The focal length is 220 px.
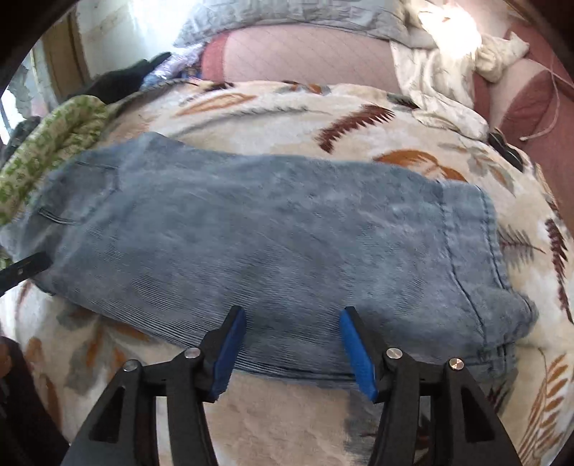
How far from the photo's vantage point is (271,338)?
0.375ft

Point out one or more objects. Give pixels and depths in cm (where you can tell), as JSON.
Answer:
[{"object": "white cloth", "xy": [441, 86]}, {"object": "bedspread", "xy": [287, 111], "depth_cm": 29.7}]

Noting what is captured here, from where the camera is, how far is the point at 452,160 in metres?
0.23

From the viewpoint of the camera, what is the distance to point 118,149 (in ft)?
0.76

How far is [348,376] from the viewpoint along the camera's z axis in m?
0.10

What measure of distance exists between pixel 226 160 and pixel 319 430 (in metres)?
0.24

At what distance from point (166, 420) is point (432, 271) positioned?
7.86 inches

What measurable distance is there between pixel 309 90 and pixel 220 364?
0.49 meters

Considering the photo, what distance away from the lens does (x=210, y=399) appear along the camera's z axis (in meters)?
0.06

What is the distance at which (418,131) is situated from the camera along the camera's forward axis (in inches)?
10.94

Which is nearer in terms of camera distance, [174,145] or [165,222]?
[165,222]

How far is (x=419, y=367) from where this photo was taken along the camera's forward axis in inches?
2.63

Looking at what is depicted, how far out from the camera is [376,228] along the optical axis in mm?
149

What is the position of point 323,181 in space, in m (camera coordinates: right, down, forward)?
(0.026, -0.059, 0.174)

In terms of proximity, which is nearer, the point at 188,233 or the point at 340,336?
the point at 340,336

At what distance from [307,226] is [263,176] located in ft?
0.22

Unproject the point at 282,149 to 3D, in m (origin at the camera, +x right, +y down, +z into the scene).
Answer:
(-0.010, -0.120, 0.234)

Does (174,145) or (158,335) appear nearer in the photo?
(158,335)
